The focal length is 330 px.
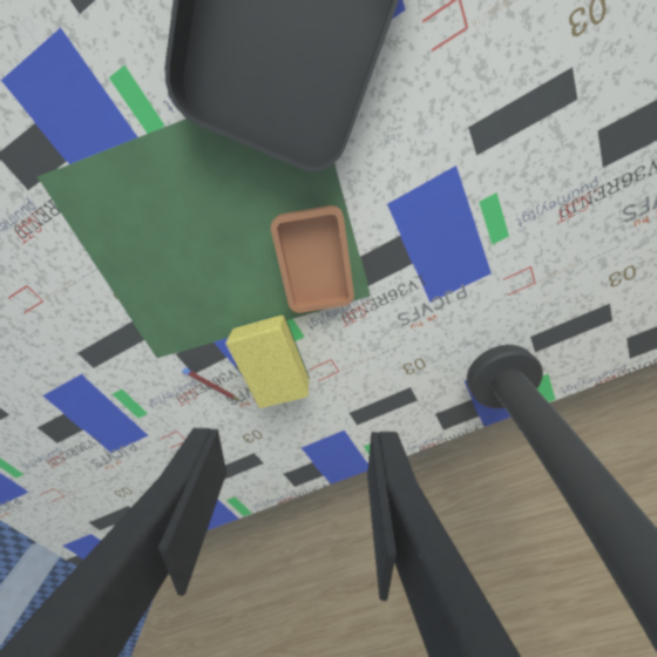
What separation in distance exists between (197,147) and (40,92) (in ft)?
0.45

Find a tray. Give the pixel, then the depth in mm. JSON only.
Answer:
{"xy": [313, 258], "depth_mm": 358}

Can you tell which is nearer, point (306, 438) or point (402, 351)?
point (402, 351)

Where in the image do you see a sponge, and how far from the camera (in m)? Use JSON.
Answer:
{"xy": [269, 360], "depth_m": 0.374}

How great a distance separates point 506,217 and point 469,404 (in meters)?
0.25

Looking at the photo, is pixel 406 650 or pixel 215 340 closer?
pixel 215 340

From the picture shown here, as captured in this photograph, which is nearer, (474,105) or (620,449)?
(474,105)

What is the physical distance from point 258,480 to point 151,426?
0.18 metres

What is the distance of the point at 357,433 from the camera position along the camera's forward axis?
482mm

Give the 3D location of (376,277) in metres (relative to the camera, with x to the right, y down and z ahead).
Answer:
(0.054, -0.058, 0.373)

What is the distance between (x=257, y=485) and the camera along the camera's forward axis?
1.745 feet

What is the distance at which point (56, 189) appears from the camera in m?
0.33

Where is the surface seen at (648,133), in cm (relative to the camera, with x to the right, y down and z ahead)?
(30.2, -18.4, 31.0)

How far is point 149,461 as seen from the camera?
50.4 centimetres

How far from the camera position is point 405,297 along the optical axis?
38.4 centimetres

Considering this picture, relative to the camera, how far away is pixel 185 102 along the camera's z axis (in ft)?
0.94

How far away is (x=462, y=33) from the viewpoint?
0.28 meters

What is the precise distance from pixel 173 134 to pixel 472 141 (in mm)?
281

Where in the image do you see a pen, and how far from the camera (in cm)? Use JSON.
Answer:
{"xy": [210, 384], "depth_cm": 43.1}

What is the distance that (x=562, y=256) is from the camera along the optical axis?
364 mm
